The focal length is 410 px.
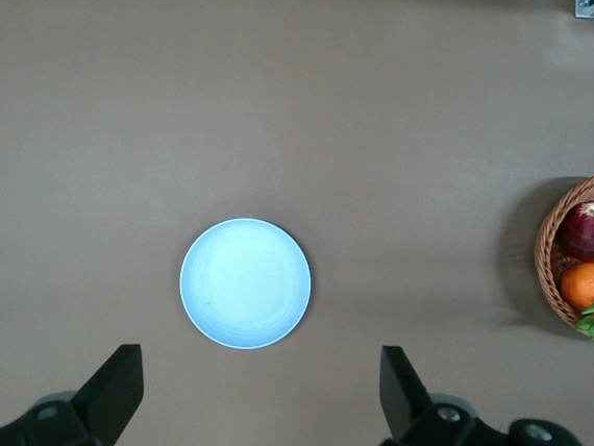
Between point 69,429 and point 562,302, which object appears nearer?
point 69,429

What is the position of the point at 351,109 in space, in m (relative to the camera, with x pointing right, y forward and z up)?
(0.085, 0.627, 0.176)

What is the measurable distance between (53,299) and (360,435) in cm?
53.2

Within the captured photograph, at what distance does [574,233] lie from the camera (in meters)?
0.565

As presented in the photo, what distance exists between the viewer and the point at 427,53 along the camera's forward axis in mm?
626

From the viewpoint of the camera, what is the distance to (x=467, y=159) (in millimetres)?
631

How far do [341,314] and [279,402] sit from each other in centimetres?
17.1

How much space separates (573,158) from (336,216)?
0.381 m

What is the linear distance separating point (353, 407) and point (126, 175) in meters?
0.512

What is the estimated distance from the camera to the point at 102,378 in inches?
4.85

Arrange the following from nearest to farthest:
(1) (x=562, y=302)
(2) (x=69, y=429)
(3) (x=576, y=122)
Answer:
1. (2) (x=69, y=429)
2. (1) (x=562, y=302)
3. (3) (x=576, y=122)

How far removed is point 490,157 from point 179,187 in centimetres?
48.6

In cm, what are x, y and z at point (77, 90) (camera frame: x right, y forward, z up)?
(-34.6, 62.1, 21.0)

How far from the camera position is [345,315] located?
2.086 feet

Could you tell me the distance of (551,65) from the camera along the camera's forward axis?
629 millimetres

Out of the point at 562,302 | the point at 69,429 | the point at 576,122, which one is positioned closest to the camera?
the point at 69,429

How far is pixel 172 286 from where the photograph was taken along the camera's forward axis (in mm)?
632

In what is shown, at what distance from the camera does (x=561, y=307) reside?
0.595 m

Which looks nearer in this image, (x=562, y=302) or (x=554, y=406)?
(x=562, y=302)

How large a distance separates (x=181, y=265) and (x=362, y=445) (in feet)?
1.322

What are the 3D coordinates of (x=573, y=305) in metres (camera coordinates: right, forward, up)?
(0.402, 0.595, -0.120)

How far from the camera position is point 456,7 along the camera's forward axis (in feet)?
2.051
